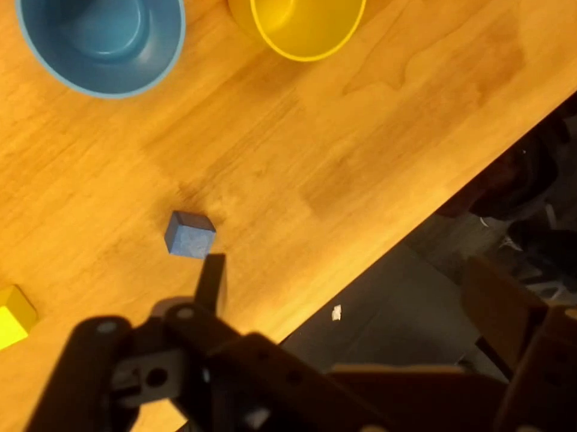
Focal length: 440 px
how far away is the spot at 538,126 from the spot at 189,70
In millimeters, please. Format: JSON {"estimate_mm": 948}
how far away is the spot at 89,206 from the spot at 280,338
In millimeters, please. Format: JSON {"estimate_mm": 261}
how far away is the spot at 535,108 from the spot at 23,220
In millimeters, please. Format: JSON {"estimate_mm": 522}
Has the spot at 50,257 got more than 200 mm of space between it and the camera? Format: JSON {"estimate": true}
What depth would a depth sensor at the camera report for the spot at 280,338 (millimeters)? Format: JSON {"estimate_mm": 502}
Please verify whether the lens is less than 400 mm from the spot at 538,126. Format: JSON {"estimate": false}
What is the distance between the camera and the spot at 535,108 (millimeters)? Format: JSON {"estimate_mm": 504}
Is the spot at 89,206 nearer than 600 mm to the camera or not? Format: JSON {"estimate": true}
